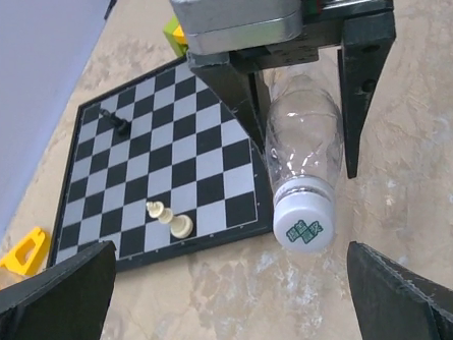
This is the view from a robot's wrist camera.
Prompt: Looking at a transparency of this image from its reverse side, is the white cap seen at (304, 213) to the left or right?
Response: left

Prompt: Suppose the left side of the image were blacked out. Would the white cap seen at (304, 213) be hidden?
Response: no

